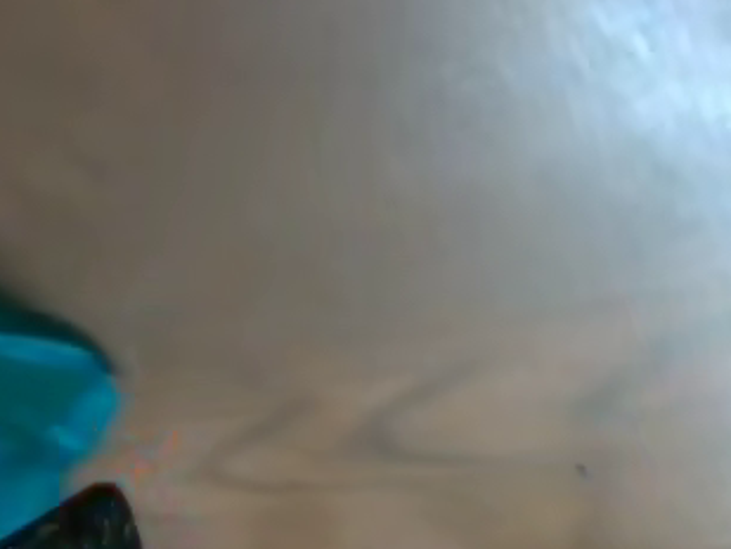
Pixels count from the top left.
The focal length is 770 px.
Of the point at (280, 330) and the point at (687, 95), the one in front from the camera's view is the point at (687, 95).
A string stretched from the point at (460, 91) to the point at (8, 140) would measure 13 centimetres.
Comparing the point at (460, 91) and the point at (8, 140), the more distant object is the point at (8, 140).
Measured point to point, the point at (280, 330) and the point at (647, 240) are 13 centimetres apart.
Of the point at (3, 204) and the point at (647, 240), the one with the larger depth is the point at (3, 204).
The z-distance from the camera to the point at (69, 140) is 23 centimetres.
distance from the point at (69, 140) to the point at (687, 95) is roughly 17 centimetres
